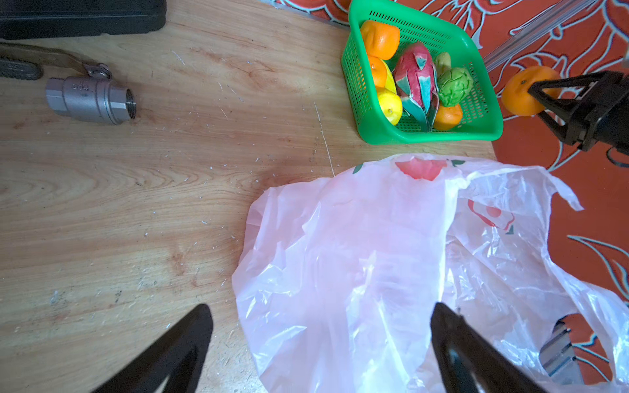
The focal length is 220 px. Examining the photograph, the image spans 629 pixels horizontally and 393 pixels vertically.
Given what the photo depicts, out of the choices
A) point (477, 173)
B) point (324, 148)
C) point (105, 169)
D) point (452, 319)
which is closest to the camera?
point (452, 319)

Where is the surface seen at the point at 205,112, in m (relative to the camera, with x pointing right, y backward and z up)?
(-0.162, -0.319, 0.106)

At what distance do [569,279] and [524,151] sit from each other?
1.797ft

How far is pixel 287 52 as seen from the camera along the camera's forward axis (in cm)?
40.8

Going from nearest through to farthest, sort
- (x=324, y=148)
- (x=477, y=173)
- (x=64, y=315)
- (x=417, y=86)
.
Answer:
(x=477, y=173)
(x=64, y=315)
(x=324, y=148)
(x=417, y=86)

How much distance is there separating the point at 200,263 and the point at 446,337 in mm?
273

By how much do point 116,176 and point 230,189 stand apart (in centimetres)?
12.6

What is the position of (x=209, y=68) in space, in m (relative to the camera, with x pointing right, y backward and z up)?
(-0.165, -0.338, 0.176)

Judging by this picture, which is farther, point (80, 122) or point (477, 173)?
point (80, 122)

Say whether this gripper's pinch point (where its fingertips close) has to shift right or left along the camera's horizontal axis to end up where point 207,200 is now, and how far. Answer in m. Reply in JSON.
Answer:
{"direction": "left", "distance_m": 0.146}

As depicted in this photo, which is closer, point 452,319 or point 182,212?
point 452,319

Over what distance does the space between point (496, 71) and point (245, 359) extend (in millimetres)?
981

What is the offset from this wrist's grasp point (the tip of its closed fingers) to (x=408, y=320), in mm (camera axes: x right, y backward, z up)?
(67, -67, -39)

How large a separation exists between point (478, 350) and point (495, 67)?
0.94 m

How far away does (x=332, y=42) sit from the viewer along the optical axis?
46.6cm

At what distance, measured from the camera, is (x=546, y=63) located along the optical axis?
60.7cm

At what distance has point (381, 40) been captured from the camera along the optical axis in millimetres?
412

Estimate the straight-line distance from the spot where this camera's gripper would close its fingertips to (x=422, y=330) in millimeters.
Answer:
105

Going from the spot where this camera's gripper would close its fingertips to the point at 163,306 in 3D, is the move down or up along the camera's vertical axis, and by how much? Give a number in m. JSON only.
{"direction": "down", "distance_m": 0.072}

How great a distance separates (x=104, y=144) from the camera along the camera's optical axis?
0.26 m

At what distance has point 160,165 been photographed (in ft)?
0.92

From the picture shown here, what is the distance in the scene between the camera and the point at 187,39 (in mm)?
334

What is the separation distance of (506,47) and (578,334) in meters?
0.78

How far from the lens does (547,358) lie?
0.52 metres

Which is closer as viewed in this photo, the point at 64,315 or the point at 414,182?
the point at 414,182

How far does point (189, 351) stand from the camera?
8.1 cm

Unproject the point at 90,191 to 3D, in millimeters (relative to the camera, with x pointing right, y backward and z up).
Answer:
(-253, -245, 0)
